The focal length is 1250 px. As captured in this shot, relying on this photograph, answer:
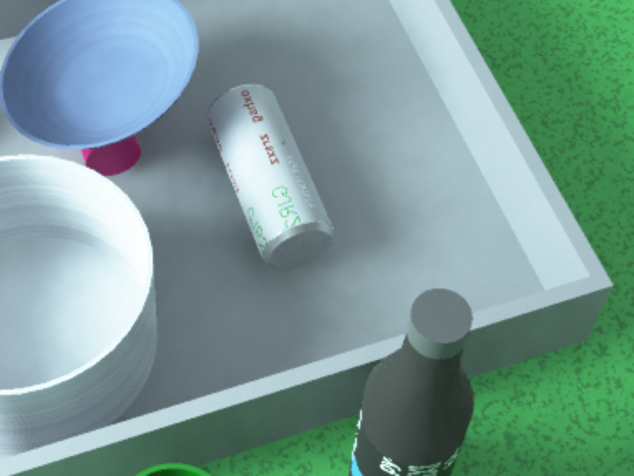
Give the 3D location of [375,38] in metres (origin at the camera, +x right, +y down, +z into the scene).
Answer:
(0.047, -0.160, 0.996)

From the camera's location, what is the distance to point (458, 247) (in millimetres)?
894

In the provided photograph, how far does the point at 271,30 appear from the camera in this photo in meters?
0.996

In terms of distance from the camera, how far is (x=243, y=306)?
0.860 meters

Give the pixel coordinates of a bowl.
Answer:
(98, 67)

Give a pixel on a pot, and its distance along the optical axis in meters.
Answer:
(9, 279), 0.857 meters

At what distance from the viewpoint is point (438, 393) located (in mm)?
640

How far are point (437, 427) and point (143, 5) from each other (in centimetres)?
41.5

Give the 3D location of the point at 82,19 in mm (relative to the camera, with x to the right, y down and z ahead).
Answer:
(-174, -162, 917)

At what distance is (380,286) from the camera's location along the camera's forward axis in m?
0.874

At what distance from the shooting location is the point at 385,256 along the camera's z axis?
2.911 ft

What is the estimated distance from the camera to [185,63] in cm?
87.3

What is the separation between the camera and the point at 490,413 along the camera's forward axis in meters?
0.829
